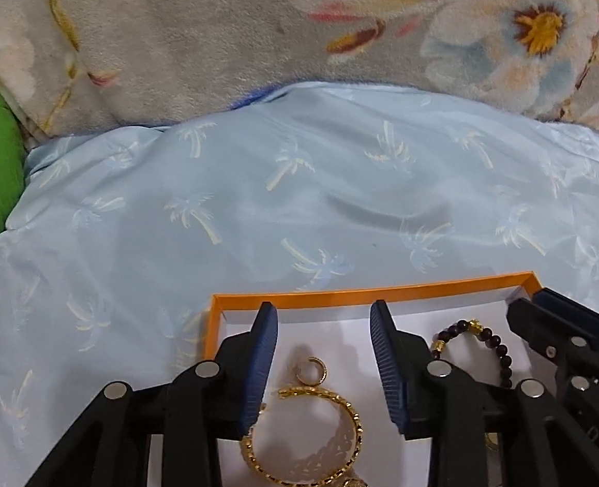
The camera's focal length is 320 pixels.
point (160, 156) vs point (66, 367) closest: point (66, 367)
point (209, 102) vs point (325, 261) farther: point (209, 102)
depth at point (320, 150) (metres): 0.26
